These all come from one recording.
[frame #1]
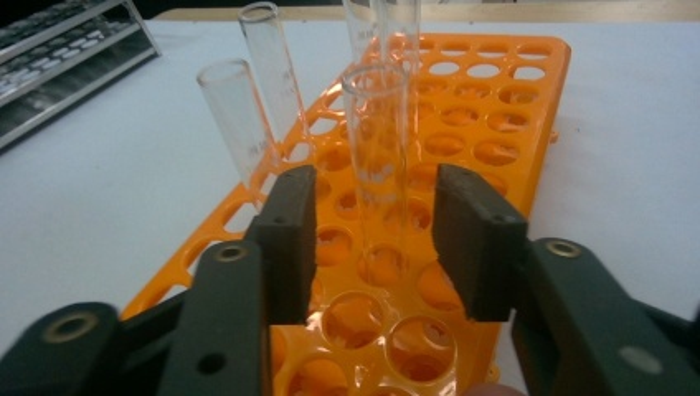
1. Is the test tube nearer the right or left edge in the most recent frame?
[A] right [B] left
[B]
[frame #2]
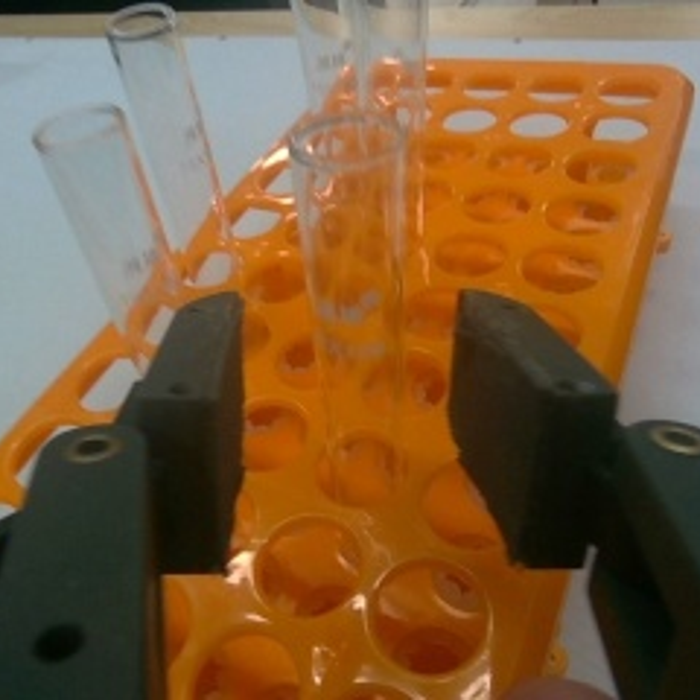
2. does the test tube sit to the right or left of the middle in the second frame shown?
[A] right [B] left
[B]
